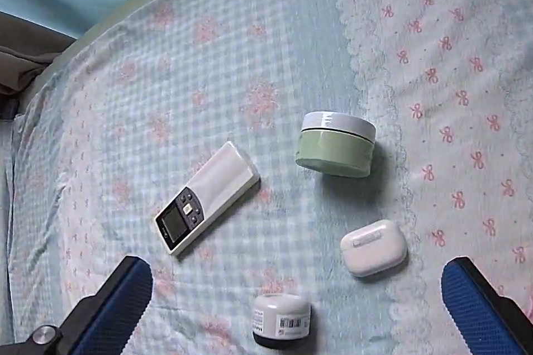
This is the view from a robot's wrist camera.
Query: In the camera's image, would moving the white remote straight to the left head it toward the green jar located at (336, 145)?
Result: No.
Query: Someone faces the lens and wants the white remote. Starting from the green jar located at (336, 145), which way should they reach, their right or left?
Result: Right.
